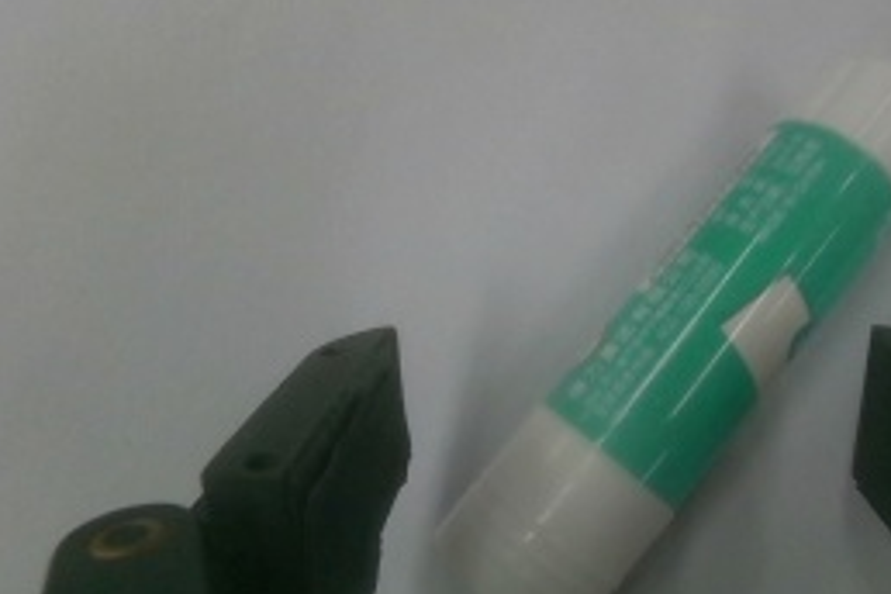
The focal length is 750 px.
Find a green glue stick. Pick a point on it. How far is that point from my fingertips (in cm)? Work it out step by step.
Where the fingertips would meet: at (623, 381), depth: about 11.4 cm
Green glue stick: at (557, 519), depth: about 10.3 cm
Ahead = object depth - fingertip depth = 10.3 - 11.4 = -1.1 cm
Right of the fingertips: about -1.0 cm
Down from the fingertips: about 1.8 cm
Straight-line distance = sqrt(ahead^2 + right^2 + down^2) = sqrt((-1.1)^2 + (-1.0)^2 + 1.8^2) = 2.3 cm
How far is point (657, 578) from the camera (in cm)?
12.5
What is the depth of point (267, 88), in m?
0.145
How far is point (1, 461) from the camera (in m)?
0.136
